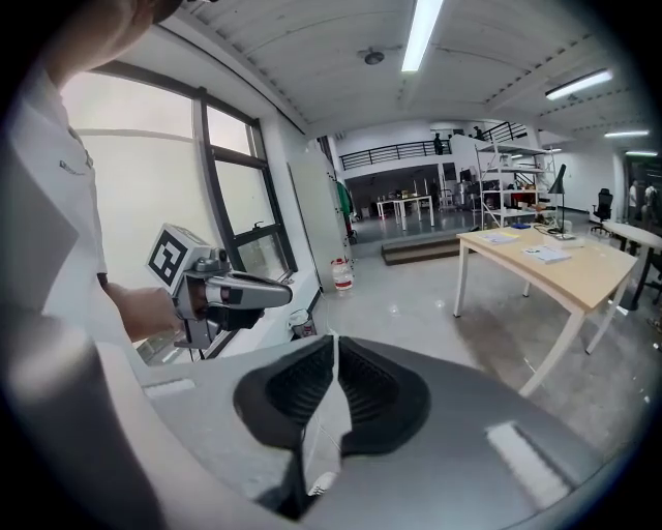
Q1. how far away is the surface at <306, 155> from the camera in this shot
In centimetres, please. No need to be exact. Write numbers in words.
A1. one hundred sixty-four centimetres

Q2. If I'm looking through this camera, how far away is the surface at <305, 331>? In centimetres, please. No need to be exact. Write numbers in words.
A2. one hundred thirty-one centimetres

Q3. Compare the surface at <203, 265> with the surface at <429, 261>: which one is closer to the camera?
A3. the surface at <203, 265>

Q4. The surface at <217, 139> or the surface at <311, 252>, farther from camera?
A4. the surface at <311, 252>

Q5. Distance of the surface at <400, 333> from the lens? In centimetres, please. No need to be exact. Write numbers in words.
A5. one hundred twenty-two centimetres

